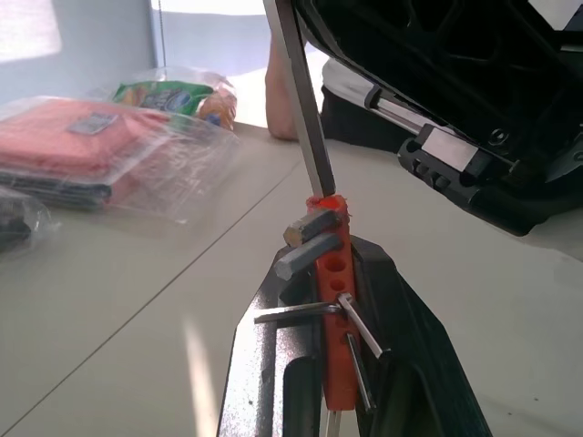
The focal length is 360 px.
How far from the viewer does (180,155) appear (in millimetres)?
447

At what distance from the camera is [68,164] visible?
0.37 metres

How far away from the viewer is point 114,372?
0.755 feet

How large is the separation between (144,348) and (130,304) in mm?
48

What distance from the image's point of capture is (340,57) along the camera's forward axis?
0.230 ft

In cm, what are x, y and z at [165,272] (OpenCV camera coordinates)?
(-11.0, 4.5, 31.9)

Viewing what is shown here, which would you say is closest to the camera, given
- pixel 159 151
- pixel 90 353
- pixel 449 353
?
pixel 449 353

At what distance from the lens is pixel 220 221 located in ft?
1.31

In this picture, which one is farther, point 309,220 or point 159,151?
point 159,151

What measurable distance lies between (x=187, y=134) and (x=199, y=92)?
0.587 ft

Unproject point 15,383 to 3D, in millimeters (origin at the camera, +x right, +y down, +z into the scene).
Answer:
(-167, 98, 219)

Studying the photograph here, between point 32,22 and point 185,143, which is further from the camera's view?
point 32,22

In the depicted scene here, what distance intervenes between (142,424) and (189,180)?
272 mm

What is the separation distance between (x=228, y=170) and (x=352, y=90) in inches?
10.99

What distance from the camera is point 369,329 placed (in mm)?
63

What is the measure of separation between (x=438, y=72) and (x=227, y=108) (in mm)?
617

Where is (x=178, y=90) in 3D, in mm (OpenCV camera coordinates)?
(-198, -234, 636)

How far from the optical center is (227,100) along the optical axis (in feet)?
2.15

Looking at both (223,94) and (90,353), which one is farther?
(223,94)

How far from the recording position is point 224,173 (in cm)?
50.6

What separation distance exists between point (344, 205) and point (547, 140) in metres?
0.05

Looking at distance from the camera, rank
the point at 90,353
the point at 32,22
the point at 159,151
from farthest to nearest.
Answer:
the point at 32,22 → the point at 159,151 → the point at 90,353

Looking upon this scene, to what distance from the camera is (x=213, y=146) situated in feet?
1.63
